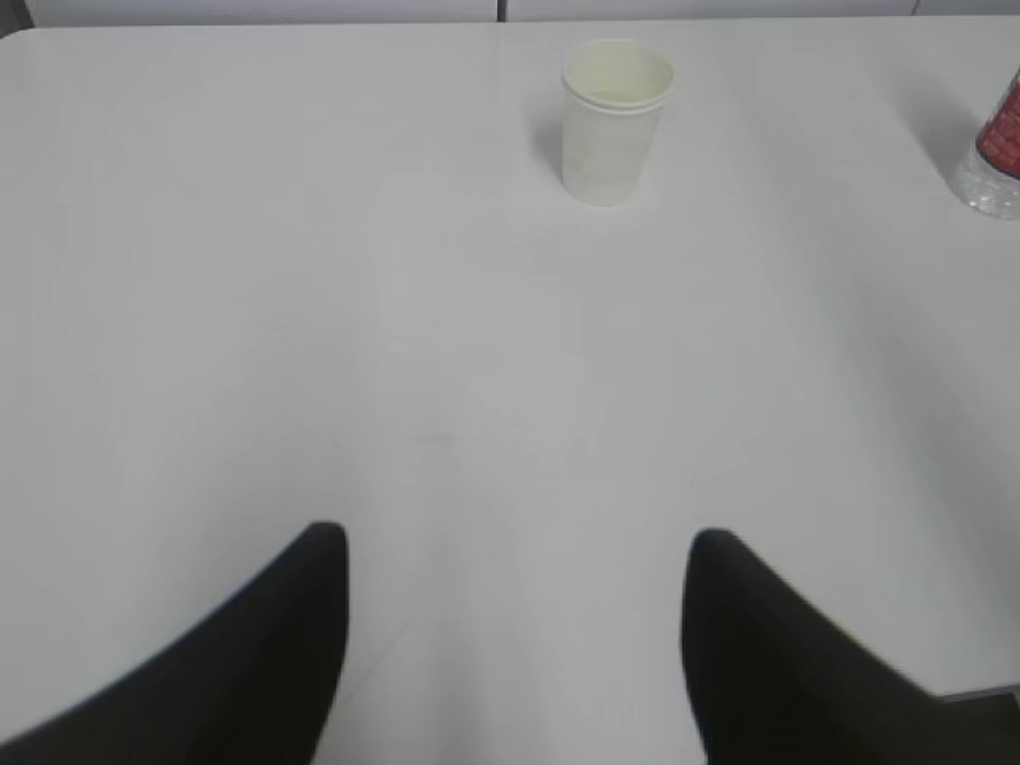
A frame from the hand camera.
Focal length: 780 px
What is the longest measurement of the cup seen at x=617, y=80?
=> around 10.2 cm
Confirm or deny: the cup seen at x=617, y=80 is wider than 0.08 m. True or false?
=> false
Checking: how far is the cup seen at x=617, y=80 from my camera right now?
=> around 51.7 cm
